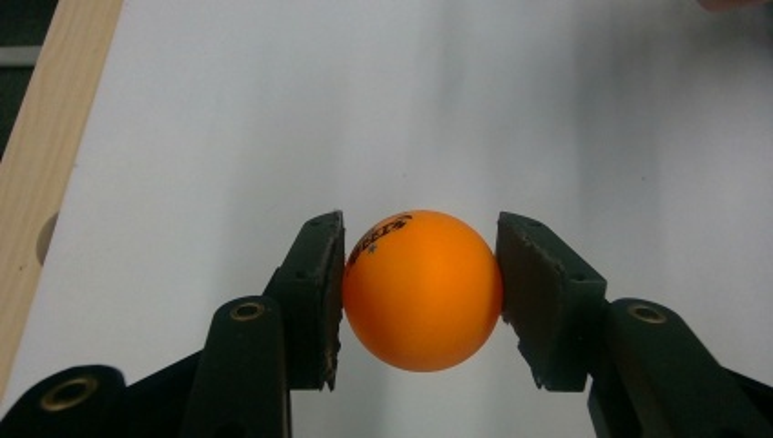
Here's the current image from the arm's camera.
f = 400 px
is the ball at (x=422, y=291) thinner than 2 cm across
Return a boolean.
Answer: False
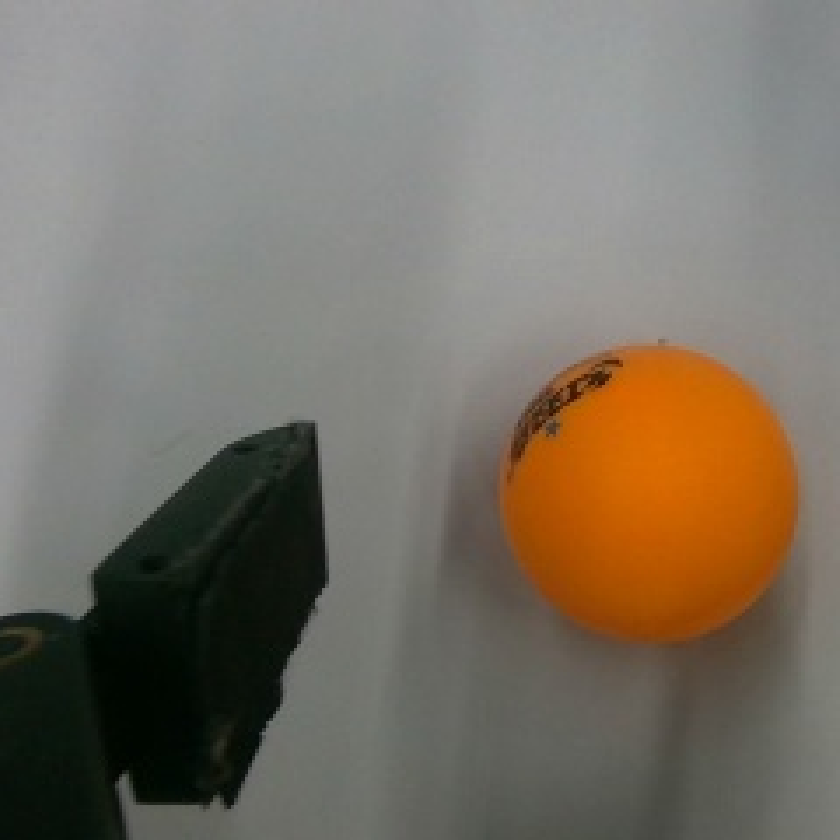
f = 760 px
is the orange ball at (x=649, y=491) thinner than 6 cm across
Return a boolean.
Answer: True
